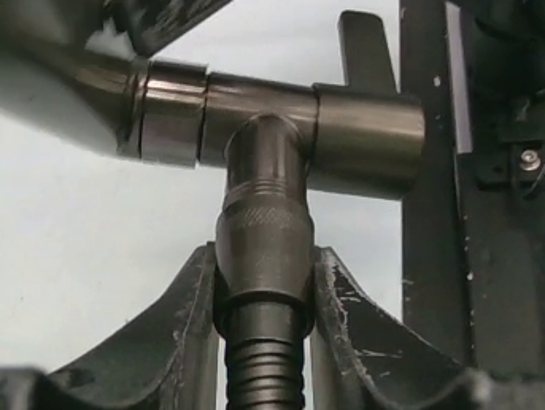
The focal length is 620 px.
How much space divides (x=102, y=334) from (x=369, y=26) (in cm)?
31.6

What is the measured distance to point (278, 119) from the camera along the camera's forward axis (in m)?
0.161

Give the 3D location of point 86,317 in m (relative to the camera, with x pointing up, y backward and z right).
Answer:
(-0.080, -0.445, -0.133)

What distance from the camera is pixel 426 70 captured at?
20.28 inches

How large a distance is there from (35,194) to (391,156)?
43.4cm

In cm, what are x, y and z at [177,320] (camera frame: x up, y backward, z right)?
(-1.8, -9.8, -1.5)

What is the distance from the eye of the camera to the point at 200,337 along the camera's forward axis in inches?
4.13

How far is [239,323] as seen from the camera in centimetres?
12.4

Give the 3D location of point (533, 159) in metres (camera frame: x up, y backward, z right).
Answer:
(0.030, -0.412, 0.174)

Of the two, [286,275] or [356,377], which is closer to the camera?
[356,377]

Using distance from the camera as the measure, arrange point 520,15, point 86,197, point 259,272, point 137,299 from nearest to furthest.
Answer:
point 259,272
point 520,15
point 137,299
point 86,197

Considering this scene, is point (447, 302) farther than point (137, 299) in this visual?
No

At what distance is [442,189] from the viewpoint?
443 mm

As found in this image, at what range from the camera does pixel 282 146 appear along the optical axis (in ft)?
0.504

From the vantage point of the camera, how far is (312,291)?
5.09 inches

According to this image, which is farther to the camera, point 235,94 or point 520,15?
point 520,15

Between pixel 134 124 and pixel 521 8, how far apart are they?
287 millimetres

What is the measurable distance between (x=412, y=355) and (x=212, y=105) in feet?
0.317

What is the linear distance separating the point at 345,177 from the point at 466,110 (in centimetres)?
33.1

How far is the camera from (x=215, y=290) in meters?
0.129

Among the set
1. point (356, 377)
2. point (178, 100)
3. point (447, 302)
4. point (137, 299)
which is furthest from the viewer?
point (137, 299)

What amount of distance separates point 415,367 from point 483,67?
401 millimetres

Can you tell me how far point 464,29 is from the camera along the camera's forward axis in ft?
1.672
